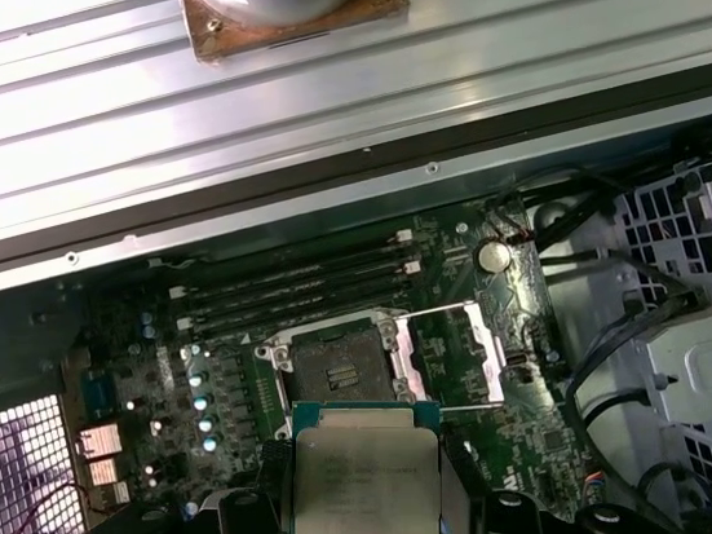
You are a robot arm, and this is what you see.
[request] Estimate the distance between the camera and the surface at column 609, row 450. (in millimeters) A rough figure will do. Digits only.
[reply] 346
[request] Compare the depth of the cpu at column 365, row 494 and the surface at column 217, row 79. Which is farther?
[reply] surface at column 217, row 79
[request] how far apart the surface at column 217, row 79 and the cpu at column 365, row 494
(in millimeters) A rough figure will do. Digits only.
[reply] 307
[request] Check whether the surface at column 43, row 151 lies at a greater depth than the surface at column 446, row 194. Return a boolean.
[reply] True
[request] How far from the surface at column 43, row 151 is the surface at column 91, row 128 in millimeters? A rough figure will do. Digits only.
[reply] 38
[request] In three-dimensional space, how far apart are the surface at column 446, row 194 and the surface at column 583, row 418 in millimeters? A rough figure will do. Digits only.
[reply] 178
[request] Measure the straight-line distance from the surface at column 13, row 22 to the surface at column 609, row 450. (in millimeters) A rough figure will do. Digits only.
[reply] 513
